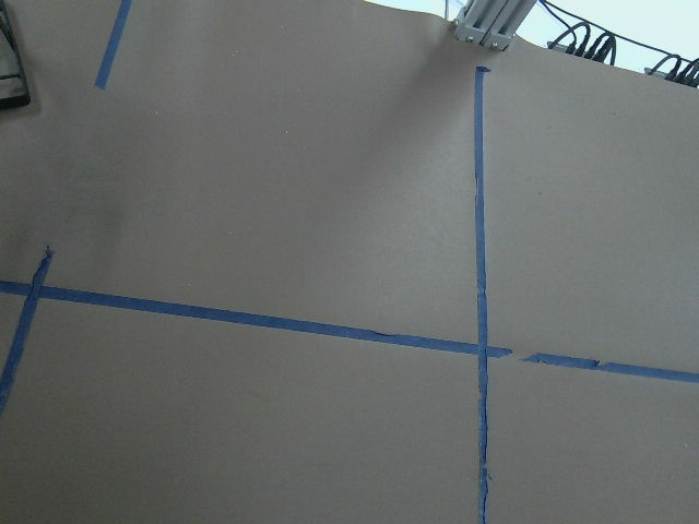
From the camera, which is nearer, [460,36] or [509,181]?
[509,181]

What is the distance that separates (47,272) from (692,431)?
63.7cm

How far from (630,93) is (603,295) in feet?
0.972

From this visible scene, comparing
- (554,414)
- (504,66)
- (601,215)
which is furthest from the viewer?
(504,66)

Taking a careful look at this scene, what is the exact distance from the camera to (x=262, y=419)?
431 millimetres

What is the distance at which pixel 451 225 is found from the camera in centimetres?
53.6

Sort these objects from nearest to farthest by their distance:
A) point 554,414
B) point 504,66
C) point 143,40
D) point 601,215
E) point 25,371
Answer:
point 25,371, point 554,414, point 143,40, point 601,215, point 504,66

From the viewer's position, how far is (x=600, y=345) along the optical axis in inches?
20.76

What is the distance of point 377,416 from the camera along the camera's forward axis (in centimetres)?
45.3

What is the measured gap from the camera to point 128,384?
1.367 feet

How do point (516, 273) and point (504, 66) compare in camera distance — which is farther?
point (504, 66)

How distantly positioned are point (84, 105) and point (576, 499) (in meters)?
0.594

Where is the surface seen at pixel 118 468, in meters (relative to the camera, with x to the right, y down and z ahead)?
(-0.180, 0.159, 0.395)

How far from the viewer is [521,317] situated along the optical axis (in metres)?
0.518

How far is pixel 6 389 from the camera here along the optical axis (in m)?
0.396

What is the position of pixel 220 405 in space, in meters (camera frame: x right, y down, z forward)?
(-0.109, 0.118, 0.427)

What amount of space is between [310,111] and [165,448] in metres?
0.355

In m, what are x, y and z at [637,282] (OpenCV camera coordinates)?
(0.320, 0.019, 0.565)

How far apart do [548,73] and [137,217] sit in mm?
519

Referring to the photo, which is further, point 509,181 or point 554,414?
point 509,181

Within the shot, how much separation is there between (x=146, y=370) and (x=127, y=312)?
0.053 m

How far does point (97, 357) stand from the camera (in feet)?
1.373

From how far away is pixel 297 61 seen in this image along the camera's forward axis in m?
0.561
